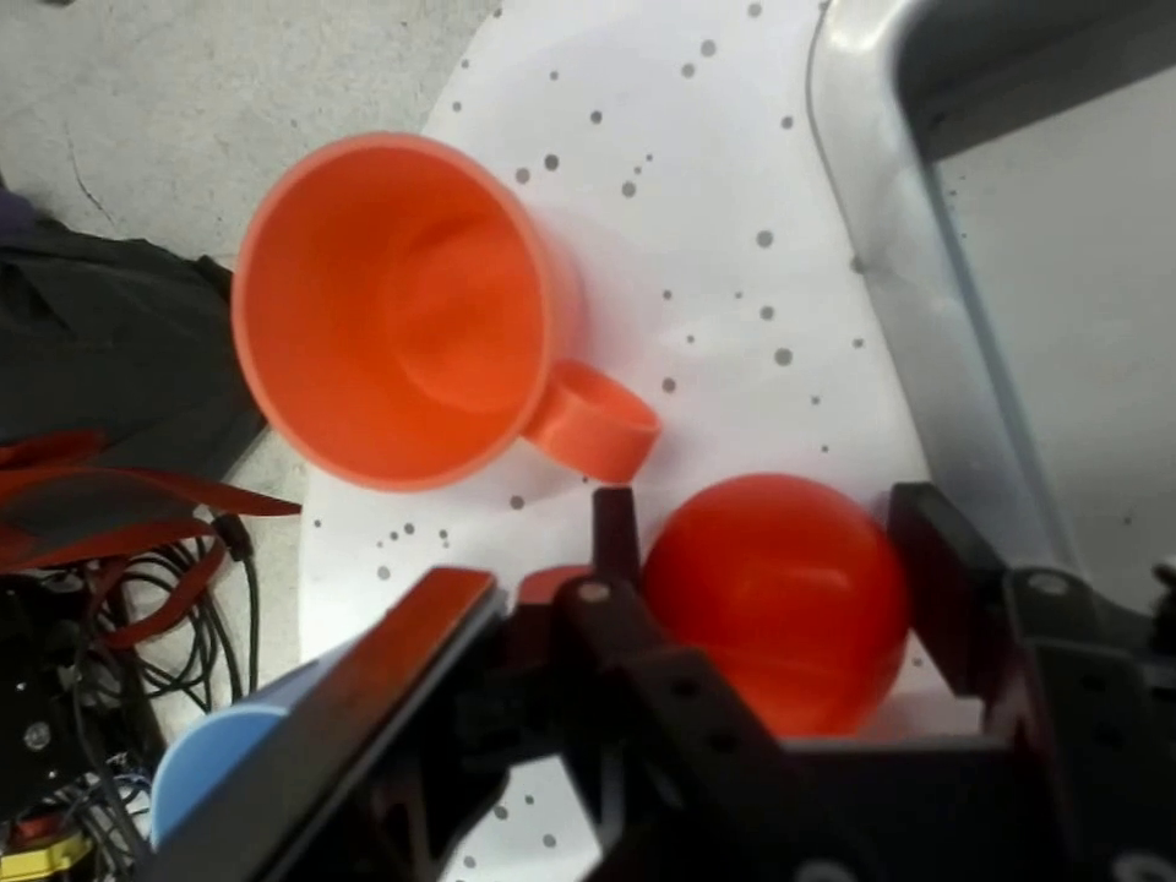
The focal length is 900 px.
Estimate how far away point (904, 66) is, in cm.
16.6
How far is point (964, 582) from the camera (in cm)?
13.5
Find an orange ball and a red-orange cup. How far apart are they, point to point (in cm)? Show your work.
Orange ball: at (772, 567), depth ≈ 14.3 cm
Red-orange cup: at (407, 308), depth ≈ 18.8 cm
Difference in the image plane ≈ 8.4 cm
Depth difference = 18.8 - 14.3 = 4.5 cm
Distance = √(difference in the image plane² + depth difference²) = √(8.4² + 4.5²) = 9.5 cm
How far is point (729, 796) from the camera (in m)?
0.078
